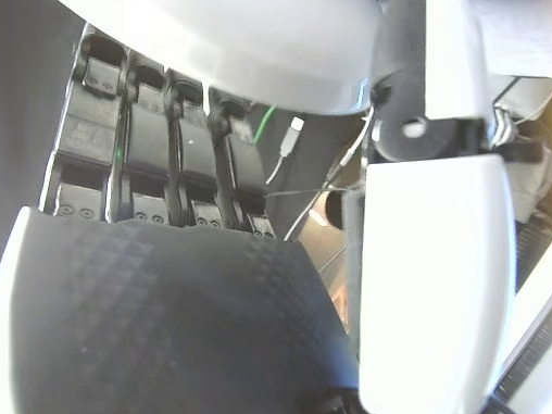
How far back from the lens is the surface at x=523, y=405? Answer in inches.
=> About 16.0 inches
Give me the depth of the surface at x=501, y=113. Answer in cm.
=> About 87.0 centimetres
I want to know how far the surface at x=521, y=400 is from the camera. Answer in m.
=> About 0.410 metres
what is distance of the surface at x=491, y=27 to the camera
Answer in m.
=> About 0.246 metres
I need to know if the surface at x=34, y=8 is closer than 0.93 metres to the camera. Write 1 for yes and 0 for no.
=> 1
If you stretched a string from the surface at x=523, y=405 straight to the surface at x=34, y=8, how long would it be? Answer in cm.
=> About 95.5 centimetres
